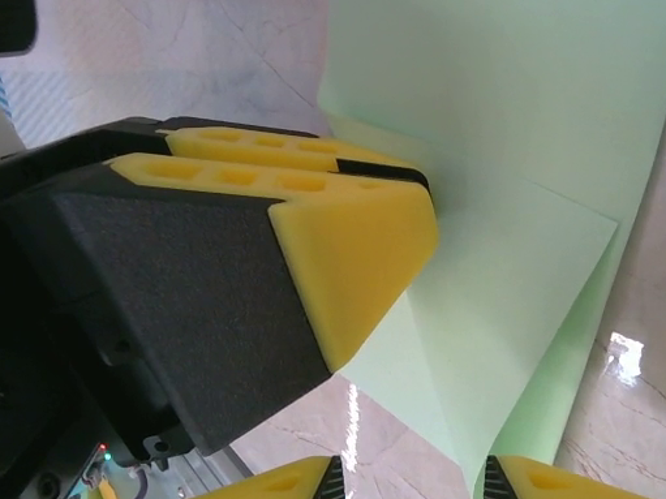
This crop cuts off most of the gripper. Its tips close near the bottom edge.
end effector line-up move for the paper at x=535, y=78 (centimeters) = right 2.4, then up 6.5
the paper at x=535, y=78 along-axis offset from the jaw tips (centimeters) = 4.0
